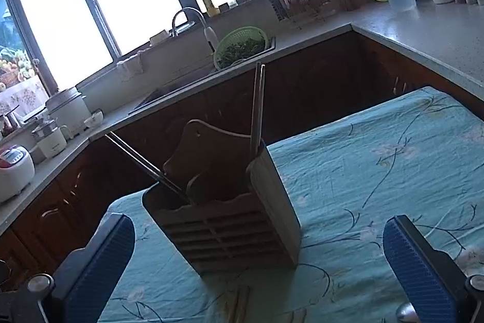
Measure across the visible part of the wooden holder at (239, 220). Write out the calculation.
Physical span ≈ 18.0 cm
Edges: (178, 145), (276, 266)
Span in the image = √((276 - 178)² + (266 - 145)²) = 156 px
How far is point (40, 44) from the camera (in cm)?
193.8
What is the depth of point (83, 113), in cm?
172.7
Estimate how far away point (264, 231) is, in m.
0.315
